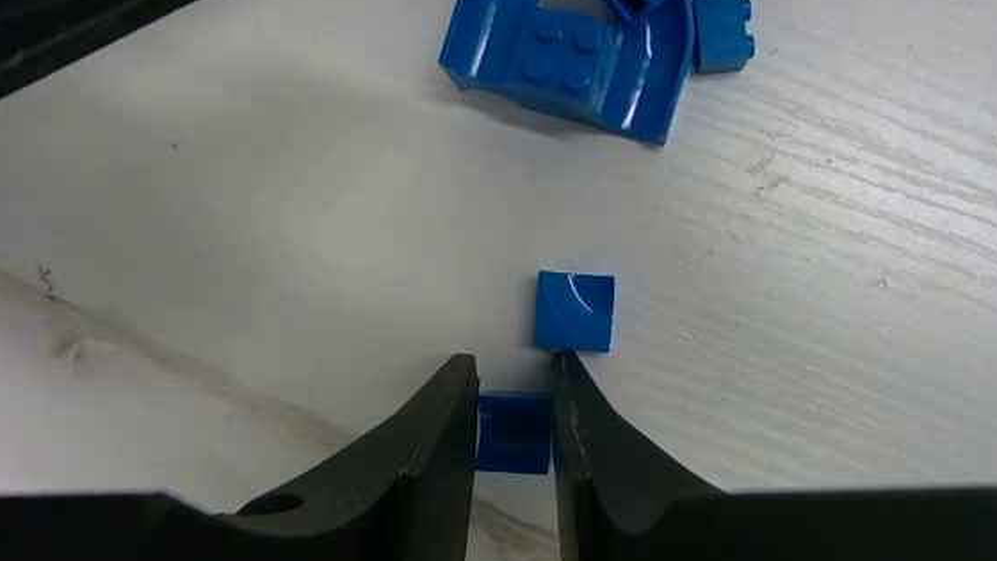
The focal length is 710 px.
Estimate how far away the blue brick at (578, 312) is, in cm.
14.8
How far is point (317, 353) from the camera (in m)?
0.160
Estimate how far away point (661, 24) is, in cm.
14.3
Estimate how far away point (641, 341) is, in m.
0.151
